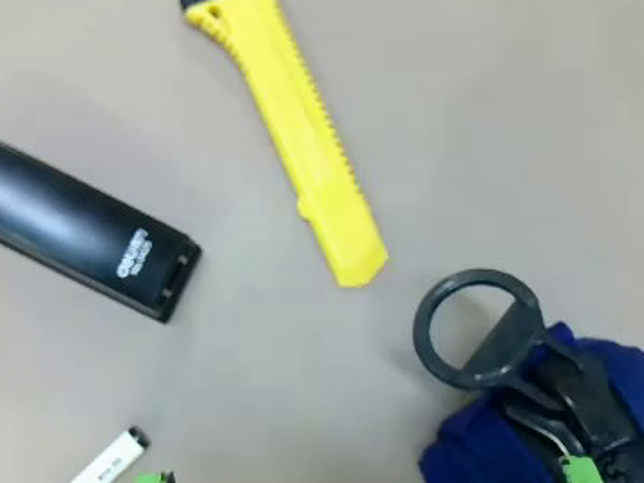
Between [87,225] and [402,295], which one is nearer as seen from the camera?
[87,225]

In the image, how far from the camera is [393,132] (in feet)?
0.877

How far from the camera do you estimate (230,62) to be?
266 mm

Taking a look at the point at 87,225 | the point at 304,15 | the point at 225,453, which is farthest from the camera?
the point at 304,15

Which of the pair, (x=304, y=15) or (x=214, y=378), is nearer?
(x=214, y=378)

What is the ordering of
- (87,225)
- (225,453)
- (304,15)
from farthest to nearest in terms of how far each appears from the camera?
(304,15) > (225,453) > (87,225)

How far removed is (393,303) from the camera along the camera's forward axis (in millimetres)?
253

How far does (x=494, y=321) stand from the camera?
0.256 meters

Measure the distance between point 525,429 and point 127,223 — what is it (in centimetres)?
14.8

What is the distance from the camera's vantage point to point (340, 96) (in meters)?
0.268

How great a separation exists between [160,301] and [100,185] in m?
0.061

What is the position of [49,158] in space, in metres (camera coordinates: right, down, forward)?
(-0.109, -0.035, 0.249)

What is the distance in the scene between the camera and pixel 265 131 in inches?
10.29

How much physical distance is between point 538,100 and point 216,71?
0.139 metres

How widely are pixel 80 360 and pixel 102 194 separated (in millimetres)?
66

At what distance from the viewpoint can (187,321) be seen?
0.796 feet

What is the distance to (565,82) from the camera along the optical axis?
28.3 centimetres

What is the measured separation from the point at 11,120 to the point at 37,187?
0.063 metres

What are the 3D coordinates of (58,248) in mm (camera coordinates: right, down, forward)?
(-88, 1, 209)

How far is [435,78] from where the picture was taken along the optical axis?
275 millimetres

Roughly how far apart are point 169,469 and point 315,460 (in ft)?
0.182

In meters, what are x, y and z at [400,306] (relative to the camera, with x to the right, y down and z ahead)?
(0.030, 0.025, 0.253)

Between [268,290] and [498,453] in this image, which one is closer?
[498,453]
